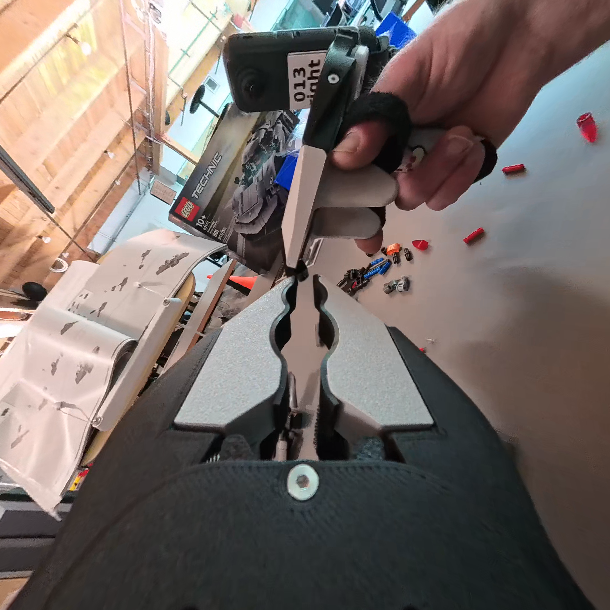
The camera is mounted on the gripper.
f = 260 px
how far between the surface at (339, 219) and the surface at (26, 112)
I need it in millimetres. about 5321mm
Give me the depth of the surface at (374, 169). I need it in millimetres. about 148mm
How far does the surface at (120, 121) sit from the surface at (513, 423) in millimetres? about 6952mm
Report the depth value at the surface at (26, 112). I need it in millimetres. about 3280mm
